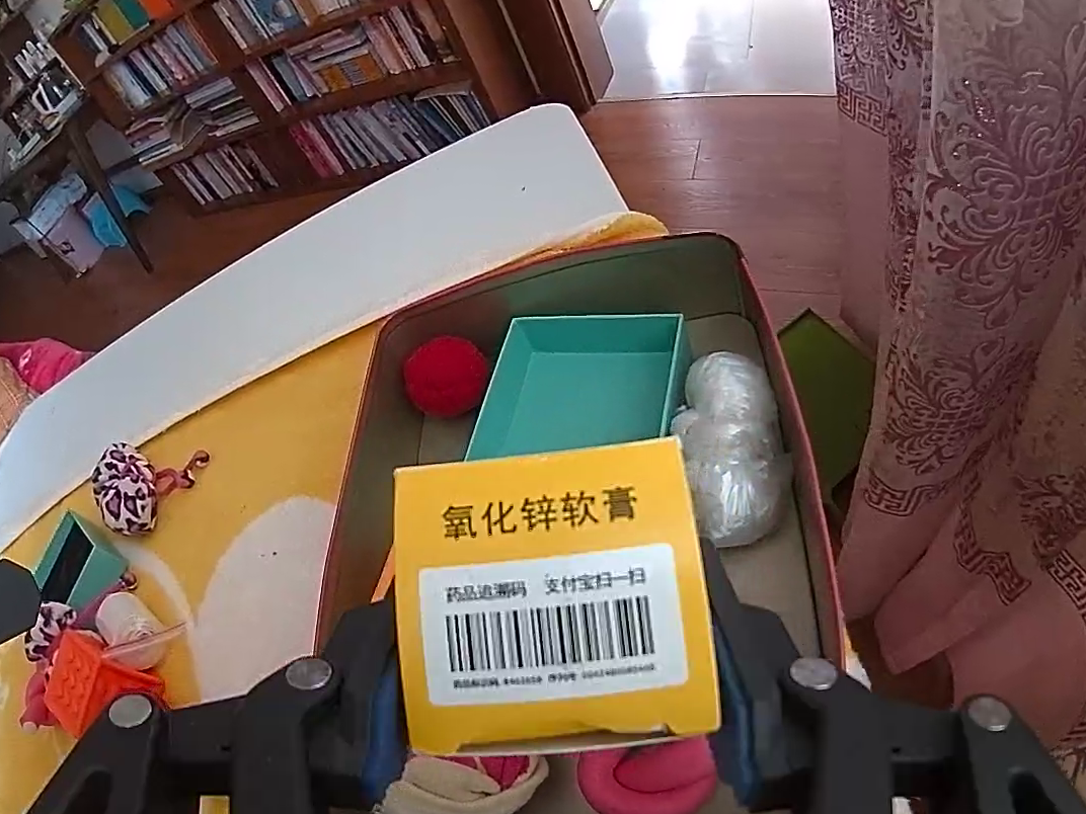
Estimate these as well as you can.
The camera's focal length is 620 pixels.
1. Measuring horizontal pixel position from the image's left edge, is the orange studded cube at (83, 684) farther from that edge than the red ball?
no
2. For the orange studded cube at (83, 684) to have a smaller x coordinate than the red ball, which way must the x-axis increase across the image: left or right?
right
